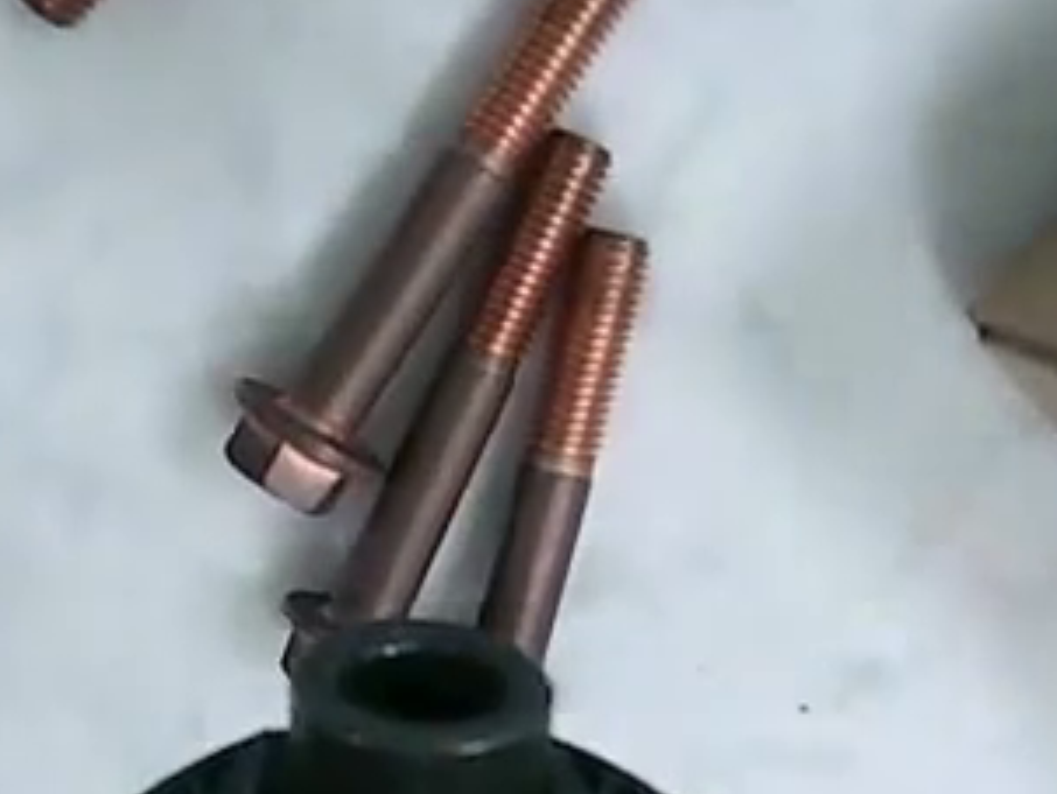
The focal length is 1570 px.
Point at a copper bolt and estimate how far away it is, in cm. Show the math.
Pixel: (299, 445)
Edges: (274, 496), (533, 11)
Span in pixels = √((533 - 274)² + (496 - 11)²) = 550 px
Physical span ≈ 6.3 cm
Distance from the camera = focal length × physical span / span in pixels = 1570 × 6.3 / 550 = 18.0 cm
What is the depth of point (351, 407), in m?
0.19
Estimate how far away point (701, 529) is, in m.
0.20
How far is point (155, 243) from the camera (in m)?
0.19
